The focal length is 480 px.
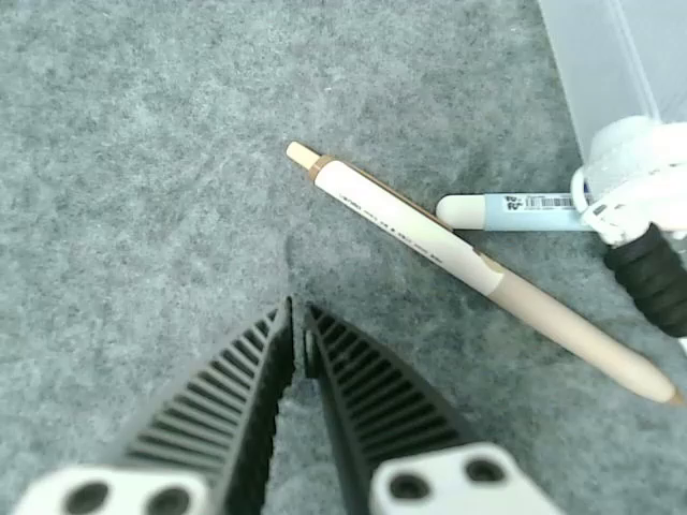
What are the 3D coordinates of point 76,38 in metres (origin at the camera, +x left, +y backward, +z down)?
(0.108, -0.196, -0.091)

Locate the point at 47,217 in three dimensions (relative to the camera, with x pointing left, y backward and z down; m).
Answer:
(0.108, -0.178, -0.017)

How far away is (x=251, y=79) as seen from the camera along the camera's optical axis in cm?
19.1

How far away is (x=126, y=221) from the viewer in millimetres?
178

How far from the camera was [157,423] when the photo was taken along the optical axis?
0.294 feet

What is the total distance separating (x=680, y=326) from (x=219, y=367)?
140mm

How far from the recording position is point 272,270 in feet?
0.57

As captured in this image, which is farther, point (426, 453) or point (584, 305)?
point (584, 305)

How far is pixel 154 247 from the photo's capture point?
17.6 cm

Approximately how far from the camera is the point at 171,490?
2.78 inches

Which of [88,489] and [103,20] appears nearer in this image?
[88,489]

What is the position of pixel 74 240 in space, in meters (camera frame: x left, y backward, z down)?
(0.097, -0.176, -0.008)

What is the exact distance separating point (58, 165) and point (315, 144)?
97mm

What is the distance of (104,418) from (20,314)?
4.8 centimetres

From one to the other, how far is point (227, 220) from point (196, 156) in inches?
1.12

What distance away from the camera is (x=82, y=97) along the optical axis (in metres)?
0.19

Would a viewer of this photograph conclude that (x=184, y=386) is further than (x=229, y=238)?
No

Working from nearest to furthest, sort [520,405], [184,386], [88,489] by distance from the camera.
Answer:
[88,489], [184,386], [520,405]

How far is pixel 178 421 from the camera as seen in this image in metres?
0.09

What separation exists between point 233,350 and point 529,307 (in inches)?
3.70

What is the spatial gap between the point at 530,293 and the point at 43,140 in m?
0.19

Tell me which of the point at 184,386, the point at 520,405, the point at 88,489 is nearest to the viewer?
the point at 88,489

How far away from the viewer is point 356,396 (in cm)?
9.9
